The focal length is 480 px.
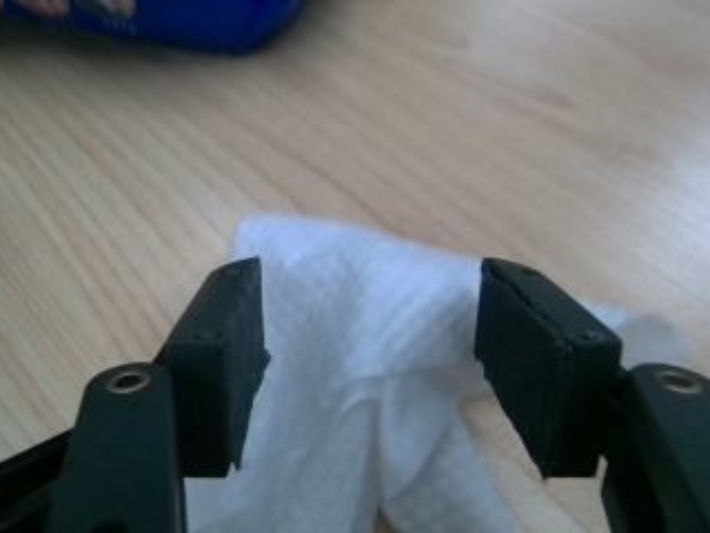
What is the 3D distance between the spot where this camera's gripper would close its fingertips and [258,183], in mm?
63

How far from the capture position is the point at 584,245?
152mm

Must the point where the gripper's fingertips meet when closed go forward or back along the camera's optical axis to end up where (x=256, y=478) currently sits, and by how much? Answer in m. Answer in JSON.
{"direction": "back", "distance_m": 0.021}

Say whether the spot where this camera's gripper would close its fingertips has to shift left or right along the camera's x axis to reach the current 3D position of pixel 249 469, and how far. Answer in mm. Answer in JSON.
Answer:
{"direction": "left", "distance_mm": 24}

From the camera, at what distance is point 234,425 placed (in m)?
0.074

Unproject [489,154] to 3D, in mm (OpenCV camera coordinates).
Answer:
(46, -39, 170)

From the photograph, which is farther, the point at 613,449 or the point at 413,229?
the point at 413,229

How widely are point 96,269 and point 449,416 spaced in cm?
10.1

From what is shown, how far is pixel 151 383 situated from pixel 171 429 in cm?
1.0

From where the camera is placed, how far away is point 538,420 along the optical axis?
0.078 m

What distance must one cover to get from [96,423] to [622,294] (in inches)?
5.52

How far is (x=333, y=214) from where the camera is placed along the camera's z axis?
149 millimetres

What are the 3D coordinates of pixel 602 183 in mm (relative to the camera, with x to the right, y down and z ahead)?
(84, -28, 167)

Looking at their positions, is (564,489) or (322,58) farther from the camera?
(322,58)

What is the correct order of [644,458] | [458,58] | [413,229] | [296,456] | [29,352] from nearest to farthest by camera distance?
[644,458] < [296,456] < [29,352] < [413,229] < [458,58]

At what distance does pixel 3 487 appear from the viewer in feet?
0.192

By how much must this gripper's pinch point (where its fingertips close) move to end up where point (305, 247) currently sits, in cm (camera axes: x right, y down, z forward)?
(-1.6, -1.3, 0.8)

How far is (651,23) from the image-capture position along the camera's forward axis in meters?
0.225

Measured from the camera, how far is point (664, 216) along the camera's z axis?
0.162 metres

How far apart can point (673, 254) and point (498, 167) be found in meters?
0.060

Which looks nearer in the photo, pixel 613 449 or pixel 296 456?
pixel 613 449

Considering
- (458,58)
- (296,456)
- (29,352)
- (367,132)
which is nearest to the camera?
(296,456)

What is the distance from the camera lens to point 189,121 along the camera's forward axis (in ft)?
0.540

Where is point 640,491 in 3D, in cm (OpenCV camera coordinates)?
(3.7, 2.9, 6.4)

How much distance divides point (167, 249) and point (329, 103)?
81 mm

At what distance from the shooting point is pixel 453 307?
11.1 centimetres
